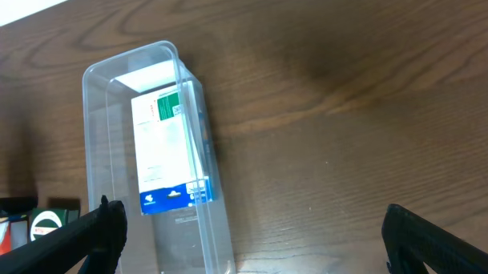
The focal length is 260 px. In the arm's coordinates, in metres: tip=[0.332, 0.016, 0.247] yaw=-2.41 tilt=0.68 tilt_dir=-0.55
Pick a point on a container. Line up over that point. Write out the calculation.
Container: pixel (210, 225)
Spot straight below the gripper: (298, 197)
Offset right in the image ≈ -0.101 m
Offset up in the image ≈ -0.033 m
Image right, in the arm's axes = (cos(yaw), sin(yaw)) = (cos(-2.41), sin(-2.41)) = (-0.744, -0.668)
Image up, in the arm's axes = (-sin(yaw), cos(yaw)) = (0.668, -0.744)
Move = offset right × image right + offset up × image up = -0.101 × (-0.744, -0.668) + (-0.033) × (0.668, -0.744) = (0.053, 0.092) m
Target = tip + move = (0.332, 0.016) + (0.053, 0.092) = (0.385, 0.108) m
Length of the move = √(0.053² + 0.092²) = 0.106 m
Lined up already (within 0.02 m)? 0.106 ≥ 0.02, so no
